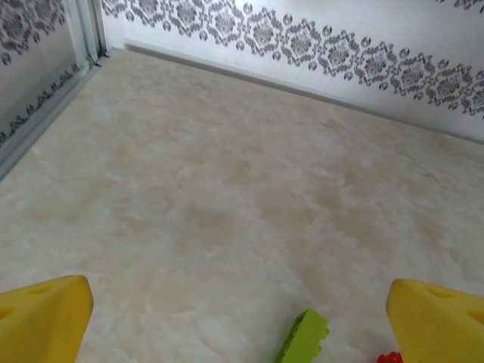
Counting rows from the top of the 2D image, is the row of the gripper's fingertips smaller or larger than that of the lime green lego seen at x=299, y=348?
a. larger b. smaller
b.
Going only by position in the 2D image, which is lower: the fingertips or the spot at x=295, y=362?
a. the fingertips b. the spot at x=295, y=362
b.
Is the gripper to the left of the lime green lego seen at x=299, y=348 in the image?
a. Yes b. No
a.
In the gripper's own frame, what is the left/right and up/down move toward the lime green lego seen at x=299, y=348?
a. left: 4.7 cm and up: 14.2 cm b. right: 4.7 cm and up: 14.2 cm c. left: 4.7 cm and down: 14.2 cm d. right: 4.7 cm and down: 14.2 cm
d.
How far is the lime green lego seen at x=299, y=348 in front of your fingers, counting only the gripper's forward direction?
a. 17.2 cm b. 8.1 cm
b.
